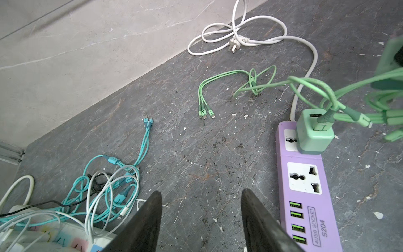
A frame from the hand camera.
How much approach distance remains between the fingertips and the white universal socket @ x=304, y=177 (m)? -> 0.069 metres.
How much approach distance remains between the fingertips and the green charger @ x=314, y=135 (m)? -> 0.075 metres.
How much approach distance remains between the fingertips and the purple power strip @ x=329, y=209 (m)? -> 0.036 metres.
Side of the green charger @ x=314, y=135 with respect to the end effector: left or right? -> Right.
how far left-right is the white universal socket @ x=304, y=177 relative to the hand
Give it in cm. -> 13.5 centimetres to the right.
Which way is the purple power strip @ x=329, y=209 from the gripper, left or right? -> Right.
